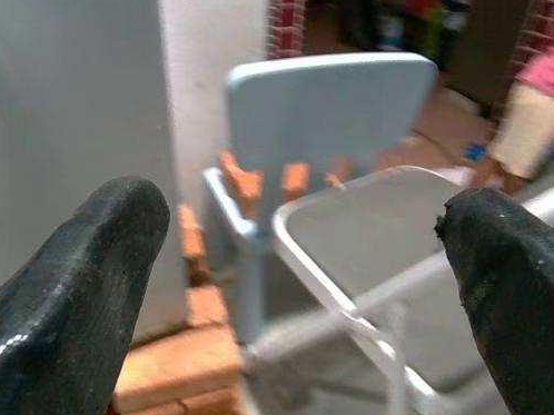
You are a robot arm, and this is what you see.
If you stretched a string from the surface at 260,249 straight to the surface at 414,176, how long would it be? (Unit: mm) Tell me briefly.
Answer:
I get 316 millimetres.
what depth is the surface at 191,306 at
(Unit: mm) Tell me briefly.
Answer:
Depth: 796 millimetres.
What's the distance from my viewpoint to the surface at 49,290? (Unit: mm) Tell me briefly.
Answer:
Depth: 61 millimetres.
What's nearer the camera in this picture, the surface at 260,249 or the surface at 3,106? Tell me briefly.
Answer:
The surface at 3,106 is nearer the lens.
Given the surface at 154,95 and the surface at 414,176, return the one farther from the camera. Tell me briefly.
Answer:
The surface at 414,176, by depth.
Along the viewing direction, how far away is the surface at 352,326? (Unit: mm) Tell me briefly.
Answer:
Around 551 millimetres.
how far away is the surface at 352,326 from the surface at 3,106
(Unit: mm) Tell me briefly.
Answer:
They're about 462 millimetres apart.
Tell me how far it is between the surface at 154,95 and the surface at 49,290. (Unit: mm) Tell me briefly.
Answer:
Close to 504 millimetres.
